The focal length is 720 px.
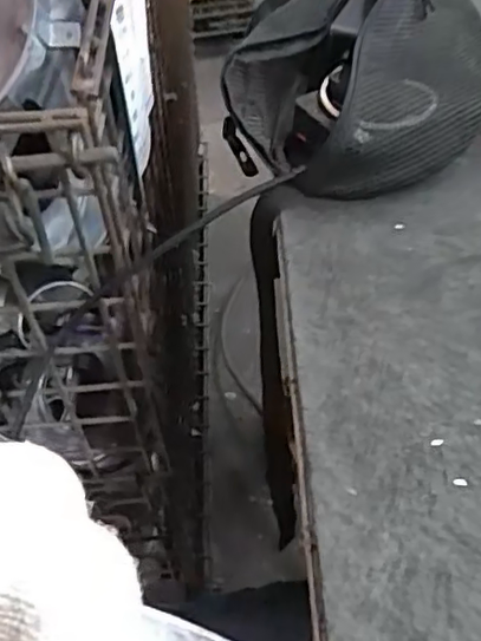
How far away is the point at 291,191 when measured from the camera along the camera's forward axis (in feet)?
1.552

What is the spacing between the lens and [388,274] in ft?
1.429

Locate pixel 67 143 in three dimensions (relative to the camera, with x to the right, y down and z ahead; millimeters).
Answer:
(-92, -94, 387)

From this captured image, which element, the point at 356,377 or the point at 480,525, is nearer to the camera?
the point at 480,525

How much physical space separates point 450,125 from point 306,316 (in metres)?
0.178

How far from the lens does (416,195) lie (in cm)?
47.6

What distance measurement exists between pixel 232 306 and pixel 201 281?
3.11 inches

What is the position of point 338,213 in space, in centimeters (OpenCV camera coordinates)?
(6.4, -7.0, 46.9)

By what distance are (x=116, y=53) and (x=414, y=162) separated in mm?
225

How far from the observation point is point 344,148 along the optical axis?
1.507 ft

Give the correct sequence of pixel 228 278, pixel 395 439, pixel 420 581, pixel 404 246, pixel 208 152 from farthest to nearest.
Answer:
pixel 208 152, pixel 228 278, pixel 404 246, pixel 395 439, pixel 420 581

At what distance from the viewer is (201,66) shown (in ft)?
7.472

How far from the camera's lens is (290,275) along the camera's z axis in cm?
43.4

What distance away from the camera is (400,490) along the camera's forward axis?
34.8 centimetres

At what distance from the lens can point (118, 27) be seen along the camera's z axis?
0.517 meters

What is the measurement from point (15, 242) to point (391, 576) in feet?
0.964

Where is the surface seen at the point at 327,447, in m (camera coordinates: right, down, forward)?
(0.044, 0.064, 0.363)

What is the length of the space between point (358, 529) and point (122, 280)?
0.237 m

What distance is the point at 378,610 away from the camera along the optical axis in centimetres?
31.5

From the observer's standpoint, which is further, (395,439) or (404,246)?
(404,246)

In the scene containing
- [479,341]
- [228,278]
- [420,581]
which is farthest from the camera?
[228,278]

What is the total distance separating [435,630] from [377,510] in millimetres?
57
